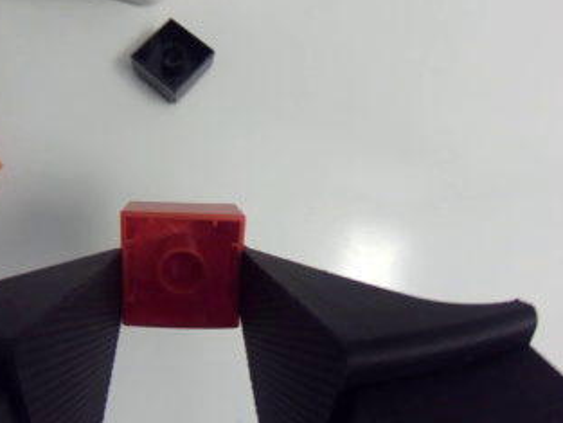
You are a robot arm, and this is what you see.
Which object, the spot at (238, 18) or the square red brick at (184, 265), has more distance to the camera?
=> the spot at (238, 18)
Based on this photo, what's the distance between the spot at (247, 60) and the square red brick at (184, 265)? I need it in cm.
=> 16.1 cm
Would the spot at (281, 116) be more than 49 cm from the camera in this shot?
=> no
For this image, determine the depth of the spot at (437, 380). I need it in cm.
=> 4.7 cm
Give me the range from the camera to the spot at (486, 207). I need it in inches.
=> 10.3 in
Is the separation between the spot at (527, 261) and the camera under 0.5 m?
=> yes
